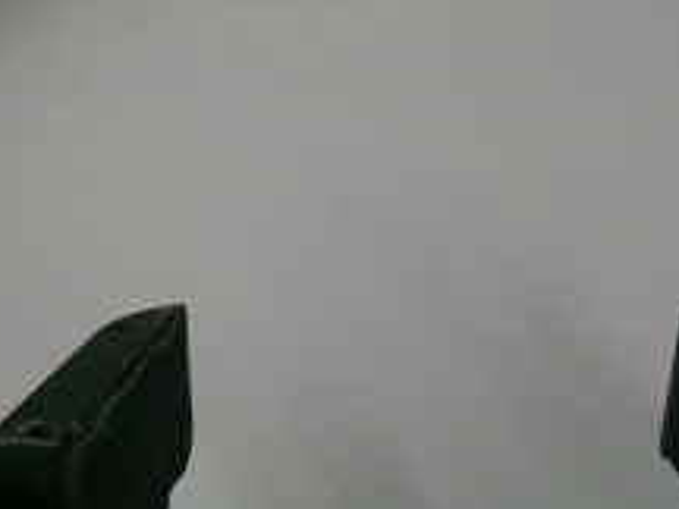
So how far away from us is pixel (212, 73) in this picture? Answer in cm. Estimated at 29.7 centimeters.
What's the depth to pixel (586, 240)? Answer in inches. 8.7 inches or so.
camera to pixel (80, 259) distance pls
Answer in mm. Maybe 240 millimeters.
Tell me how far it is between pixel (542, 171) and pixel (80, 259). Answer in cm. Just about 16.5 centimeters.
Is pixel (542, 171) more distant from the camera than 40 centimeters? no
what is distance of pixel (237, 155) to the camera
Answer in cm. Approximately 26.4 centimeters.
